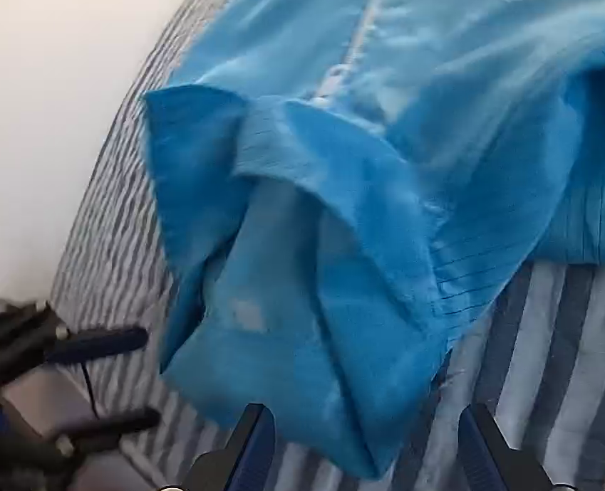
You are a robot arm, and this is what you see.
Which one is closer up, the spot at pixel (90, 156) or the spot at pixel (333, 405)?
spot at pixel (333, 405)
Next: the spot at pixel (48, 213) or the spot at pixel (151, 381), which is closer to the camera?
spot at pixel (151, 381)
Does the camera see the spot at pixel (559, 402) from a shorter distance than the spot at pixel (157, 4)?
Yes
What's the camera's distance to the spot at pixel (523, 488), in inches?
2.9
